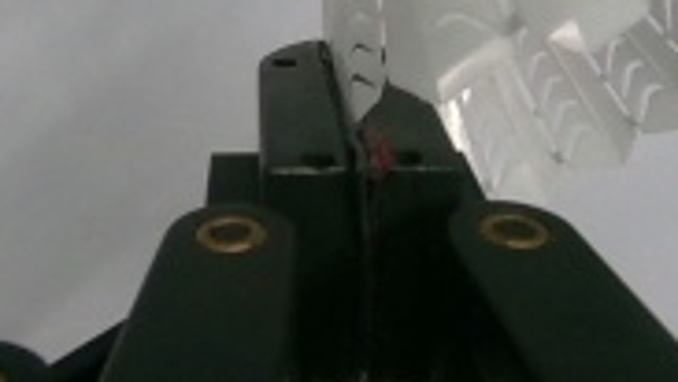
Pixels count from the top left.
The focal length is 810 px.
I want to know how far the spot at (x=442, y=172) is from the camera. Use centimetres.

8.8 centimetres.

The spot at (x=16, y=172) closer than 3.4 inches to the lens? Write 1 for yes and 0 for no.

0

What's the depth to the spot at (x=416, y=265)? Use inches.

3.5 inches.

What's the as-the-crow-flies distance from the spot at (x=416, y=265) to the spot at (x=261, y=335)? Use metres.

0.027 metres.

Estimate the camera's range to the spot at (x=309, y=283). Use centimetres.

8.8 centimetres.

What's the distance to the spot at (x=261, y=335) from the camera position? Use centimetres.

6.6 centimetres.

